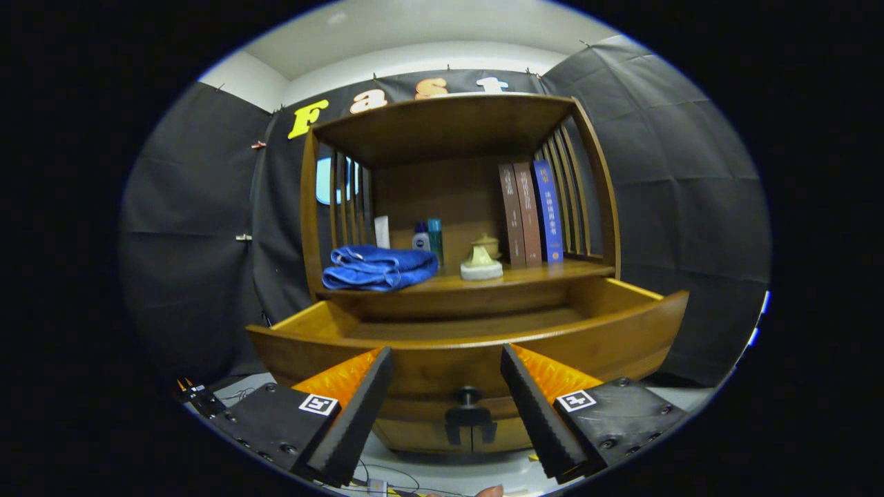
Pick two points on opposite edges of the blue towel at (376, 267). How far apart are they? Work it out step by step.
Physical size: about 20.1 cm
Edges: (335, 266), (437, 270)
Size in the image = sqrt((437 - 335)^2 + (270 - 266)^2) = 102 px
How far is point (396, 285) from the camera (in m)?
0.34
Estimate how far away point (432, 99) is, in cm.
31.4
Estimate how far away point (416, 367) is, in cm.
16.3
